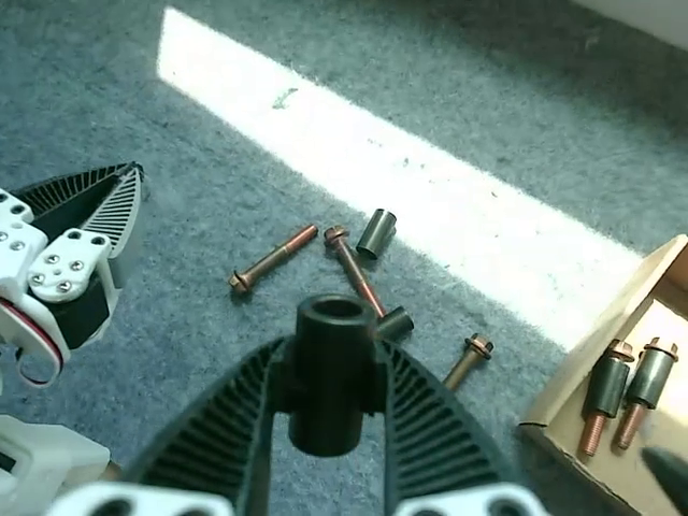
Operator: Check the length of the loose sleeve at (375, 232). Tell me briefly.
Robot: Around 0.037 m, longest side.
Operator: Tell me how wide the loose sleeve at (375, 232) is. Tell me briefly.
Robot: Best guess: 0.019 m.
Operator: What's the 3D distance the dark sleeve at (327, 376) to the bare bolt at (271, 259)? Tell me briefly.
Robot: approx 0.245 m
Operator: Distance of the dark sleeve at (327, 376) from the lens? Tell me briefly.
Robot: The dark sleeve at (327, 376) sits about 0.112 m away.
